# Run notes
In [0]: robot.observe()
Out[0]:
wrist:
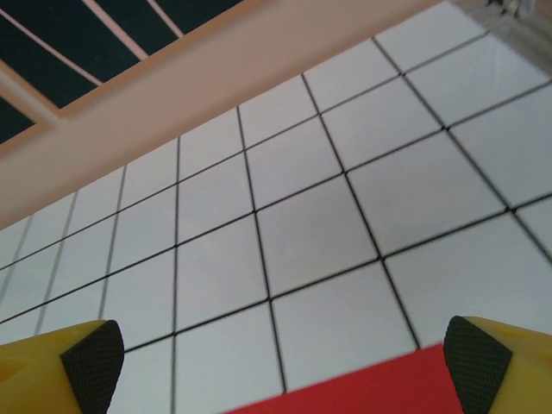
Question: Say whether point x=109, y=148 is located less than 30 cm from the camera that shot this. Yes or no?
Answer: No

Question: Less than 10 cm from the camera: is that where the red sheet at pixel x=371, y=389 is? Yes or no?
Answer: No

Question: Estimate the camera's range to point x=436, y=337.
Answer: Relative to the camera, point x=436, y=337 sits at a depth of 22.7 cm.

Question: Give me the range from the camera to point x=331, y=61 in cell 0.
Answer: The range from the camera to point x=331, y=61 in cell 0 is 44.7 cm.

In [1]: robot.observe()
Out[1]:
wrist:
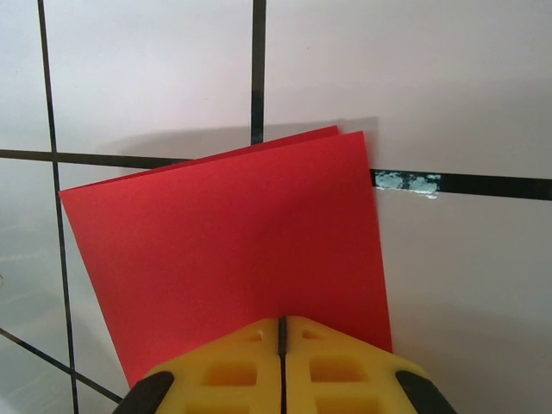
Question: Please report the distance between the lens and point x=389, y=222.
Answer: The range from the camera to point x=389, y=222 is 7.8 cm.

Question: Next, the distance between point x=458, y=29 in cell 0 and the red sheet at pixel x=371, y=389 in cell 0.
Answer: Point x=458, y=29 in cell 0 and the red sheet at pixel x=371, y=389 in cell 0 are 38.4 cm apart.

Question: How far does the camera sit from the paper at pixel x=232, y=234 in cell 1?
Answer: The z-distance from the camera to the paper at pixel x=232, y=234 in cell 1 is 9.3 cm.

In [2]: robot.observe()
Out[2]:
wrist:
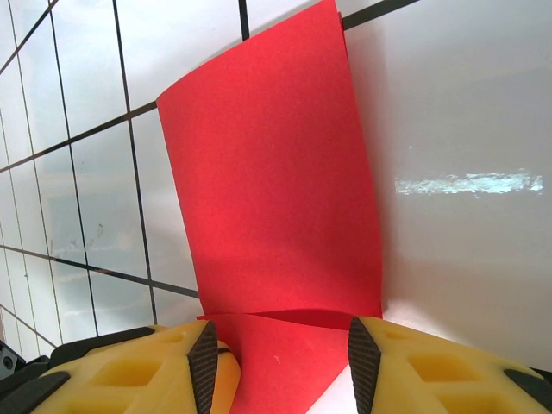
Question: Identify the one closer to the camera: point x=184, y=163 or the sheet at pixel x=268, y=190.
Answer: Point x=184, y=163 and the sheet at pixel x=268, y=190 differ in depth, and the closer of them is the sheet at pixel x=268, y=190.

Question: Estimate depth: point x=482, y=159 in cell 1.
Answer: The camera sees point x=482, y=159 in cell 1 at a depth of 6.7 cm.

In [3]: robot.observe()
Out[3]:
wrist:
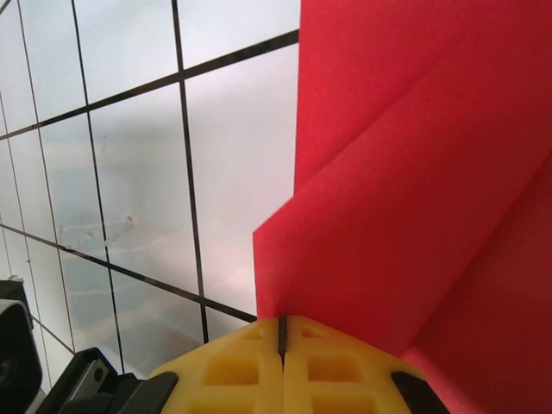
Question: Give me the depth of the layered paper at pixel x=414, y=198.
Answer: Seen from the camera, the layered paper at pixel x=414, y=198 lies at a depth of 6.9 cm.

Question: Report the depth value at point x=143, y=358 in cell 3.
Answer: The z-distance from the camera to point x=143, y=358 in cell 3 is 21.0 cm.

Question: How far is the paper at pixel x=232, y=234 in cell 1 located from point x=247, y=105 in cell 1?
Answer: Measured point to point, the paper at pixel x=232, y=234 in cell 1 and point x=247, y=105 in cell 1 are 3.5 cm apart.

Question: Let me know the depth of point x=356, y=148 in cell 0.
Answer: The depth of point x=356, y=148 in cell 0 is 34.7 cm.

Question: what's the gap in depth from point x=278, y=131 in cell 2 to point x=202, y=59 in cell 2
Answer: From the camera, point x=202, y=59 in cell 2 is more distant than point x=278, y=131 in cell 2 by 2.9 cm.

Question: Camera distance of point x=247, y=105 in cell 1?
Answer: Seen from the camera, point x=247, y=105 in cell 1 lies at a depth of 9.1 cm.

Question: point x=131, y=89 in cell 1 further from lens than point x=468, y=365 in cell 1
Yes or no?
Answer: Yes

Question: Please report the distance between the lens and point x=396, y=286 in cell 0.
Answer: The scene depth at point x=396, y=286 in cell 0 is 25.5 cm.

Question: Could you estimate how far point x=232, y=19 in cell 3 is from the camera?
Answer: Seen from the camera, point x=232, y=19 in cell 3 lies at a depth of 11.9 cm.

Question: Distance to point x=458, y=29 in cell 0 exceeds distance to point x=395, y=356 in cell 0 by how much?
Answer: The extra depth of point x=458, y=29 in cell 0 over point x=395, y=356 in cell 0 is 14.8 cm.

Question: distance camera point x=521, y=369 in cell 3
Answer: Along the camera's viewing axis, point x=521, y=369 in cell 3 is 7.3 cm out.

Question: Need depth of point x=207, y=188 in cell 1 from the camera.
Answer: The photo places point x=207, y=188 in cell 1 at a depth of 9.3 cm.

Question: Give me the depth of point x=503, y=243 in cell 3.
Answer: Point x=503, y=243 in cell 3 is at a depth of 6.9 cm.

